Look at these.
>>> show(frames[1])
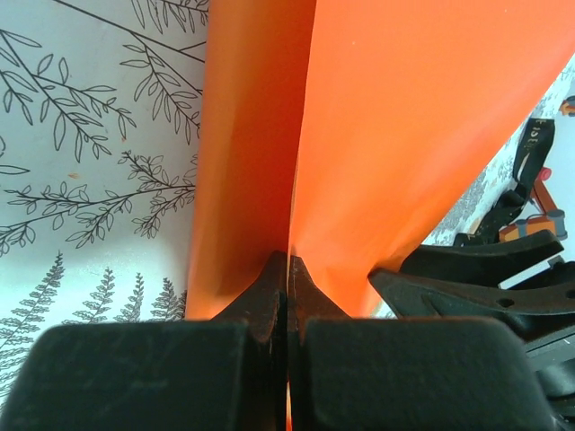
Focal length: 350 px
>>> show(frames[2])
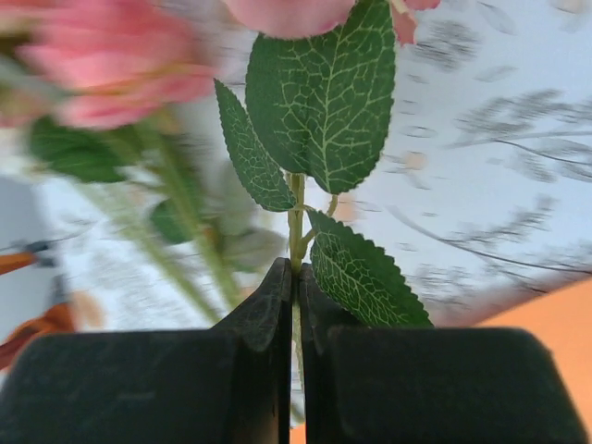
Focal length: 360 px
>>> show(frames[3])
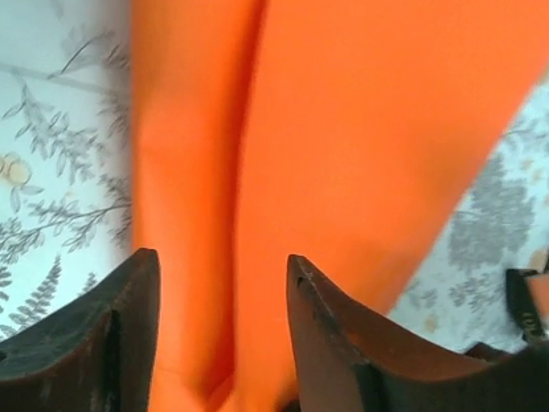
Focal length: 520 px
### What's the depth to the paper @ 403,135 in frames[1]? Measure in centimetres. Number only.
18.4

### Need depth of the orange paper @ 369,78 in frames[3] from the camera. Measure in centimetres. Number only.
26.0

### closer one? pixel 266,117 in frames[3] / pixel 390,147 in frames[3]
pixel 266,117 in frames[3]

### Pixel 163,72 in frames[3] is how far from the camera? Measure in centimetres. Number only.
19.2

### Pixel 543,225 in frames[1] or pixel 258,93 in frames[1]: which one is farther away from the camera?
pixel 543,225 in frames[1]

